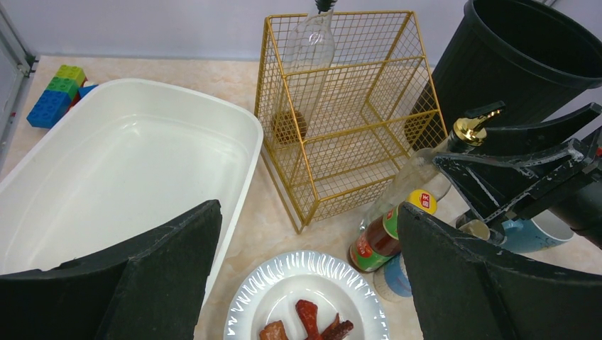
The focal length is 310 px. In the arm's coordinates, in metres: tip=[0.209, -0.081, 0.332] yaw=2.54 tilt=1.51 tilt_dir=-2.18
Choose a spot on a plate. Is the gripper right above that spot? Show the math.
Plate: pixel (305, 295)
Where the gripper would land: (257, 323)
Error right in the picture ≈ 0.064 m
Error up in the picture ≈ 0.041 m
Picture right, in the arm's axes = (cos(yaw), sin(yaw)) = (cos(2.54), sin(2.54)) = (-0.824, 0.566)
Picture up, in the arm's axes = (-sin(yaw), cos(yaw)) = (-0.566, -0.824)
Move = error right × picture right + error up × picture up = 0.064 × (-0.824, 0.566) + 0.041 × (-0.566, -0.824) = (-0.076, 0.002) m
Goal = tip + move = (0.209, -0.081) + (-0.076, 0.002) = (0.133, -0.079) m
Length of the move = √((-0.076)² + 0.002²) = 0.076 m
Lined up (within 0.02 m)? 0.076 ≥ 0.02, so no
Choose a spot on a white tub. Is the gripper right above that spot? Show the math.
White tub: pixel (128, 163)
Where the gripper would land: (257, 323)
Error right in the picture ≈ -0.229 m
Error up in the picture ≈ 0.227 m
Picture right, in the arm's axes = (cos(yaw), sin(yaw)) = (cos(2.54), sin(2.54)) = (-0.824, 0.566)
Picture up, in the arm's axes = (-sin(yaw), cos(yaw)) = (-0.566, -0.824)
Move = error right × picture right + error up × picture up = -0.229 × (-0.824, 0.566) + 0.227 × (-0.566, -0.824) = (0.060, -0.317) m
Goal = tip + move = (0.209, -0.081) + (0.060, -0.317) = (0.269, -0.398) m
Length of the move = √(0.060² + (-0.317)²) = 0.323 m
Lined up (within 0.02 m)? 0.323 ≥ 0.02, so no
